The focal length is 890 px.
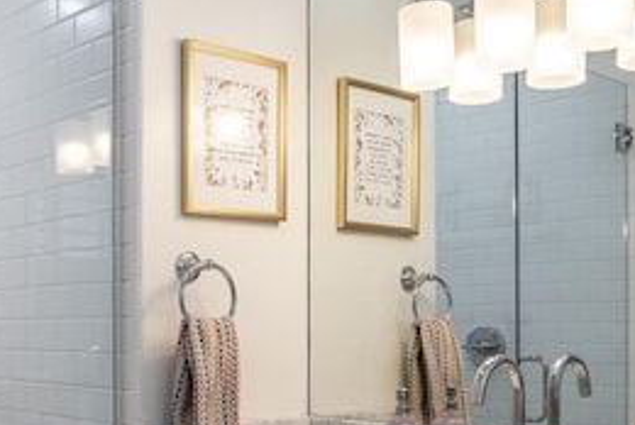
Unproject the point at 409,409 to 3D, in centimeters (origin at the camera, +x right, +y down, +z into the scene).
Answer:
(23, 51, 231)

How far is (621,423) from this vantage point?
6.42 feet

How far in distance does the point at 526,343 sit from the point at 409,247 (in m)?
0.43

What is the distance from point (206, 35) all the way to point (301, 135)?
41 cm

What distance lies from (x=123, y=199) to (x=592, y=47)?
1.11 meters

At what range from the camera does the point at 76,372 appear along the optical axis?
2203 mm

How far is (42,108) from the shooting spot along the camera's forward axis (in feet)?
7.66

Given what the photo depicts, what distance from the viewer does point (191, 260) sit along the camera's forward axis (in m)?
2.21

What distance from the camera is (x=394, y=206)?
2511mm

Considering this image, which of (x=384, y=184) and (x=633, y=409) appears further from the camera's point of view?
(x=384, y=184)

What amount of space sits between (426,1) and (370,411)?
107 centimetres

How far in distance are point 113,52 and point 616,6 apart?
1148 millimetres

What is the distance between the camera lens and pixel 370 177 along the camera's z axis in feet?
8.35

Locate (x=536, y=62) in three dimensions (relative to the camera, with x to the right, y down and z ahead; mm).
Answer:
(487, -335, 2201)

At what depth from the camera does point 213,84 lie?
2.33 m

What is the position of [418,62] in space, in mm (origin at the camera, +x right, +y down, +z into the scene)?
(245, -372, 2382)

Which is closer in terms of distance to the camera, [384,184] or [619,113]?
[619,113]

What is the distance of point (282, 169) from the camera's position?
2486 millimetres

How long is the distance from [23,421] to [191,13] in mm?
1137

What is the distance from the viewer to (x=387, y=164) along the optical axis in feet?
8.29
